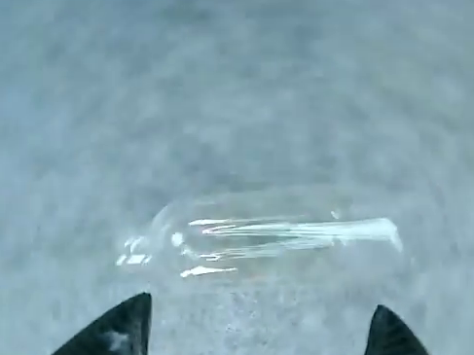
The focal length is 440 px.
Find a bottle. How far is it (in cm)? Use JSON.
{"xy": [317, 233], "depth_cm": 21.2}
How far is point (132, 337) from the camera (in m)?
0.107
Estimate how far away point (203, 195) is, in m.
0.198
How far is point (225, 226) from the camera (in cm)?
20.5
